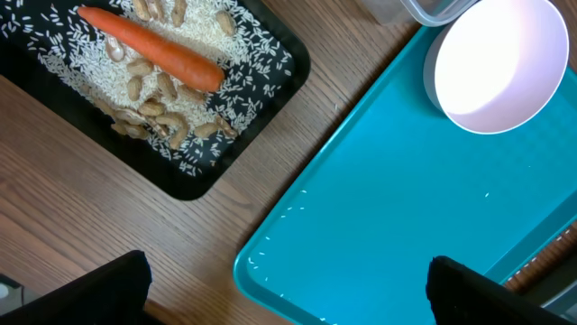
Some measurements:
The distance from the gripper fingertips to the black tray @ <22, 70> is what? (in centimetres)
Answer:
31.2 centimetres
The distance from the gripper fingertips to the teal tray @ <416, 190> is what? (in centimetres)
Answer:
28.4 centimetres
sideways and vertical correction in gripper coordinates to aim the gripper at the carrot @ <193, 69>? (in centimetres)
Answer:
8.4 centimetres left / 3.3 centimetres up
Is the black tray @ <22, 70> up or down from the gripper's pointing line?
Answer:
up
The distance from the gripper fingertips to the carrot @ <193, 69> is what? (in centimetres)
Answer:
21.6 centimetres
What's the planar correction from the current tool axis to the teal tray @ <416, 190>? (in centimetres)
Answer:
14.7 centimetres right / 10.4 centimetres down
